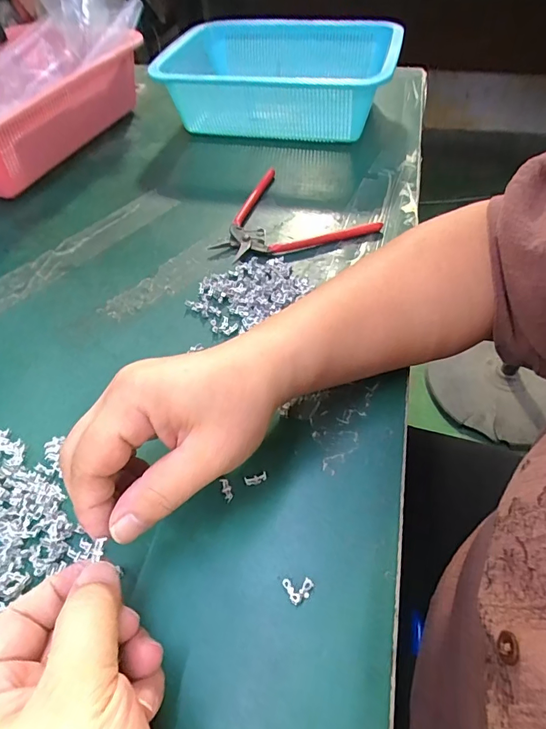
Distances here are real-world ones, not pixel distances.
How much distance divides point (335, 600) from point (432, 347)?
0.155 m

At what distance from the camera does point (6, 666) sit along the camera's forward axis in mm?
154

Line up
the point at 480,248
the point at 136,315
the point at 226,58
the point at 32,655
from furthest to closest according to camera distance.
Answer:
the point at 226,58 → the point at 136,315 → the point at 480,248 → the point at 32,655

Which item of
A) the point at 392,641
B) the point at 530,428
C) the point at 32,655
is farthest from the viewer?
the point at 530,428

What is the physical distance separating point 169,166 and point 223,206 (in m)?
0.111

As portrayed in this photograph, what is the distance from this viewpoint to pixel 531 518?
19.9cm

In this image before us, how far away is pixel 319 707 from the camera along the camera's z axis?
0.186m

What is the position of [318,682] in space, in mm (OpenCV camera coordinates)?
(20, 141, 191)

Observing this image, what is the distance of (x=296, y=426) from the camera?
272 millimetres

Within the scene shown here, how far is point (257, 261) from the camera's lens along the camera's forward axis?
360 millimetres

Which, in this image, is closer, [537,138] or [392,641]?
[392,641]

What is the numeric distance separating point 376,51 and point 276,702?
613 millimetres

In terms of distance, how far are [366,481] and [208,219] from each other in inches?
11.39

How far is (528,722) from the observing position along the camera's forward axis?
16.0 centimetres

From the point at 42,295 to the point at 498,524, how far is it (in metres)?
0.370

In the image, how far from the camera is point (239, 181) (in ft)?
1.517

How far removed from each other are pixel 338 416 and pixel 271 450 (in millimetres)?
48

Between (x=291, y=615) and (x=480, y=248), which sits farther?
(x=480, y=248)

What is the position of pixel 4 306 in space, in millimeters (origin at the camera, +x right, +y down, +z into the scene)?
(-225, -49, 358)

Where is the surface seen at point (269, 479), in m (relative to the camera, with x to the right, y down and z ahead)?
(-0.002, 0.067, 0.250)

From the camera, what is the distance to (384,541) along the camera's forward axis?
22.4 cm

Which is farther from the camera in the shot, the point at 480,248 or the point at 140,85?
the point at 140,85

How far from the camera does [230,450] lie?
7.53 inches
